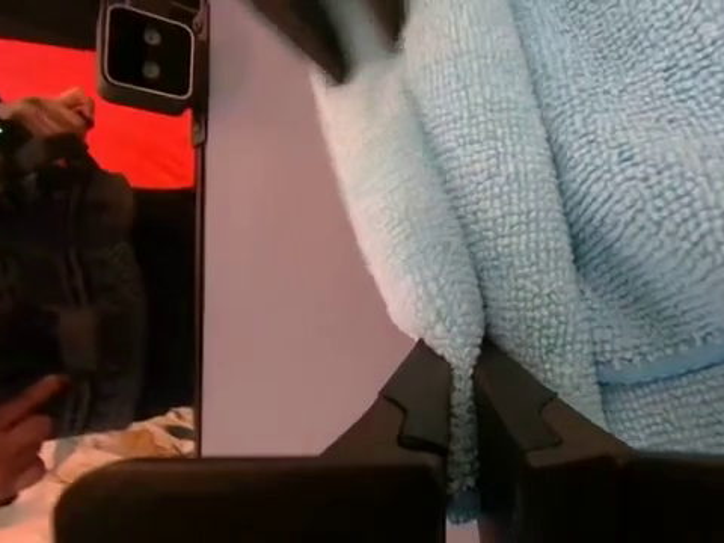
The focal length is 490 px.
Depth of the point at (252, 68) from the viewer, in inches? 8.9 inches
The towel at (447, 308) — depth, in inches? 3.7 inches
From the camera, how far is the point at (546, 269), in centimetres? 9.6 centimetres
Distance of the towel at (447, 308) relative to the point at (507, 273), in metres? 0.015 metres
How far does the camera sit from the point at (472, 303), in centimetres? 9.6 centimetres
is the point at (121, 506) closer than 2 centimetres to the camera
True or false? False
